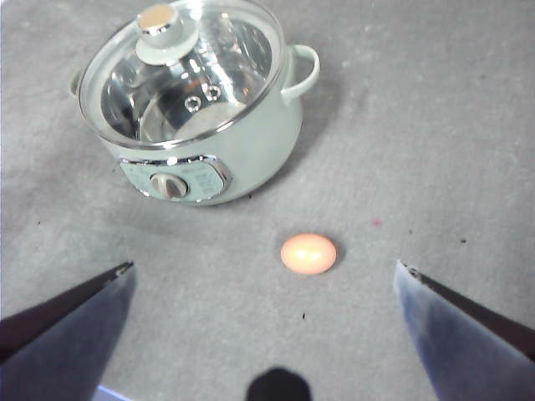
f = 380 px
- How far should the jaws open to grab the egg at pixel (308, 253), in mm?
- 60 millimeters
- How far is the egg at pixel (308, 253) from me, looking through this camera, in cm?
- 38.6 centimeters
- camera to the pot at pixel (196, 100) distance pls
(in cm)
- 50.4 centimeters
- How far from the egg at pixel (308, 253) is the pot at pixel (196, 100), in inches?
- 10.3 inches
